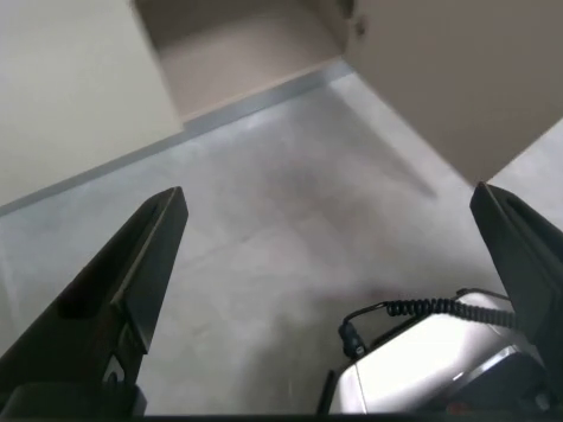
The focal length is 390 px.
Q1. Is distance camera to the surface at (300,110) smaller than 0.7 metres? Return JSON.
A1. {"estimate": false}

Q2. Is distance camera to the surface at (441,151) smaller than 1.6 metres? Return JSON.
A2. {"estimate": true}

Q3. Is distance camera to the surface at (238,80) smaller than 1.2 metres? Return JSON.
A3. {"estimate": true}

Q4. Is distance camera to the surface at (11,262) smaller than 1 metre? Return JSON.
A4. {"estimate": true}

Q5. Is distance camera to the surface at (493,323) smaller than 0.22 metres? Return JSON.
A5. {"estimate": false}

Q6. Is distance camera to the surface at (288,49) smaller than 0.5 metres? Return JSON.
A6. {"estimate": false}

